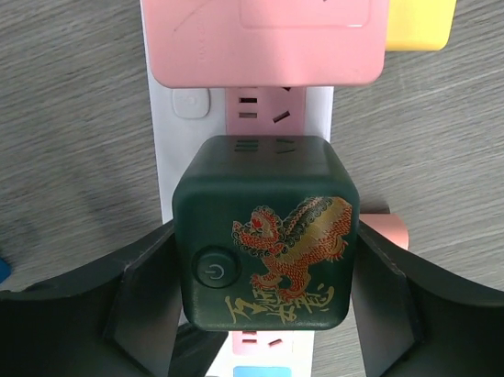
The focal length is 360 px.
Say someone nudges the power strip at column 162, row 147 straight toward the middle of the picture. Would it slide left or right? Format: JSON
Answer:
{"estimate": "right"}
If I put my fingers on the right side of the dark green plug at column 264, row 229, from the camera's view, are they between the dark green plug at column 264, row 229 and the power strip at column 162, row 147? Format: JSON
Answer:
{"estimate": "no"}
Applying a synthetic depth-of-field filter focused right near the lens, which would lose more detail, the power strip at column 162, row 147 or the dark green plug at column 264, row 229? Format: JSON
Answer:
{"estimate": "the power strip"}
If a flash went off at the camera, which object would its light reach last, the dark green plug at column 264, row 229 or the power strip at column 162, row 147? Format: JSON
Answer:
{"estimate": "the power strip"}
